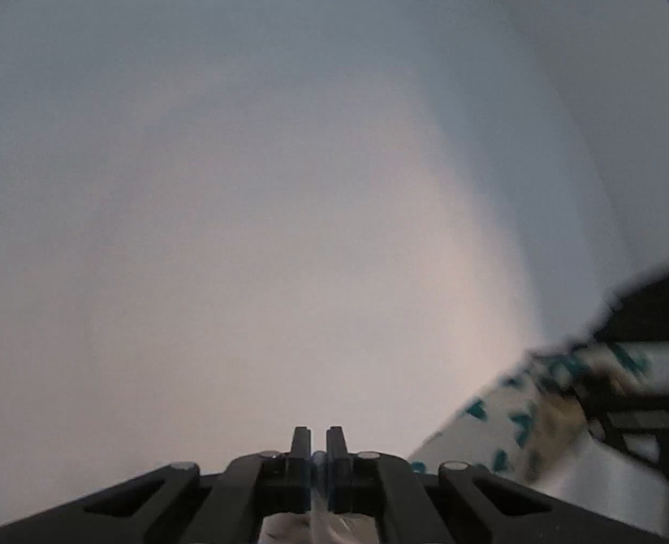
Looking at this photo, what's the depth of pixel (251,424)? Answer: 62.8 cm.
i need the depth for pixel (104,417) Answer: 56.5 cm.
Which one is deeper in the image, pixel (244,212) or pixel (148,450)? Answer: Pixel (244,212).
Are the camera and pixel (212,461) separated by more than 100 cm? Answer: Nope.
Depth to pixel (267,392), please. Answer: 64.7 cm.
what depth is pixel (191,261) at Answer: 66.0 cm.
